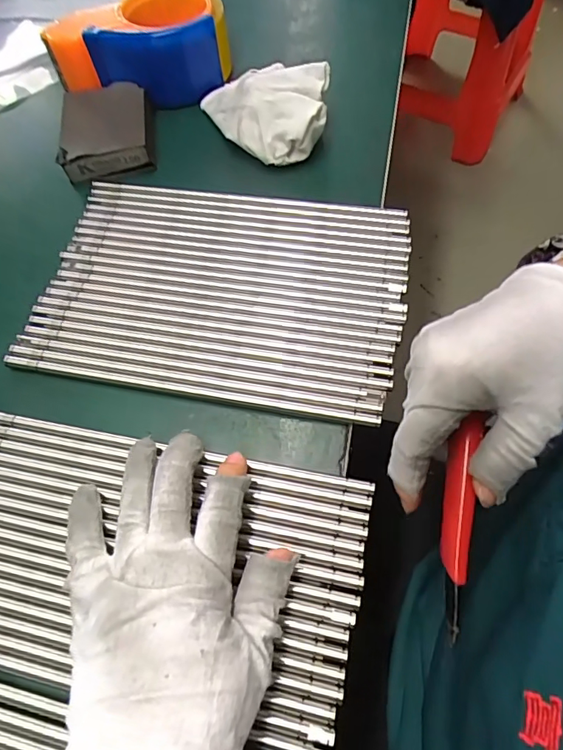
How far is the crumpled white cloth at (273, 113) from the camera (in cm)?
38.3
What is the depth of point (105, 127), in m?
0.383
